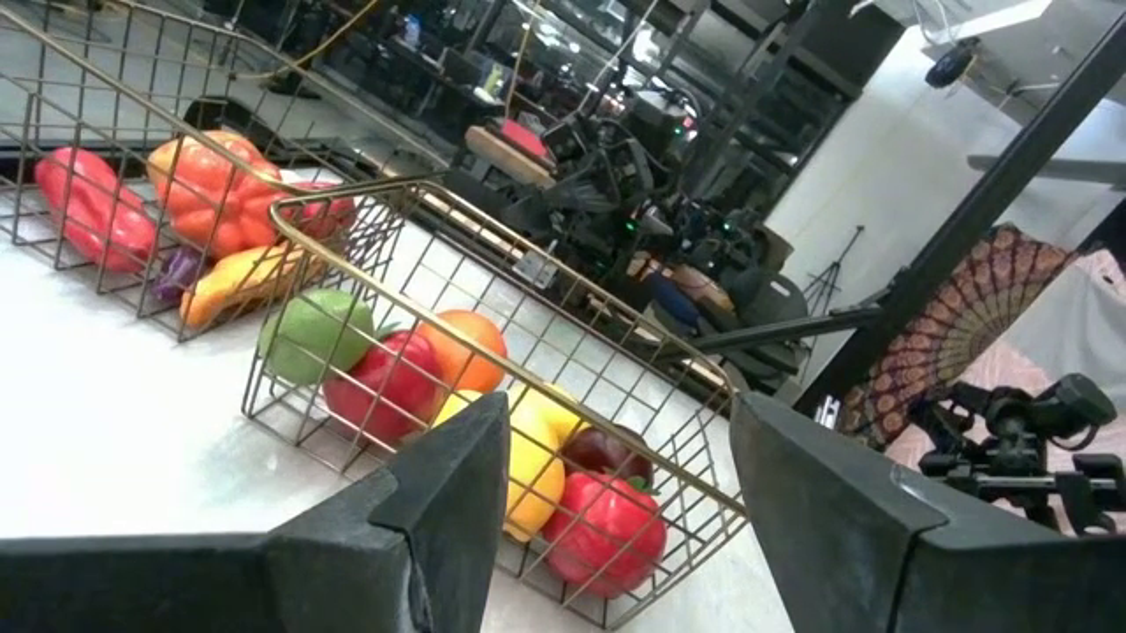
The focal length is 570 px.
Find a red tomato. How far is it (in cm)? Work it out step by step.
Position in the image: (588, 538)
Edges: (556, 513), (659, 560)
Span in the image = √((659 − 556)² + (560 − 513)²) = 113 px
Physical span ≈ 6.1 cm
Distance = focal length × physical span / span in the image = 570 × 6.1 / 113 = 30.8 cm
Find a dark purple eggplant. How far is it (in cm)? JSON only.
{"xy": [182, 269], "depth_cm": 34.2}
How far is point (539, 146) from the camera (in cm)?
227.8
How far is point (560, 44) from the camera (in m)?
3.939
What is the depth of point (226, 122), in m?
0.605
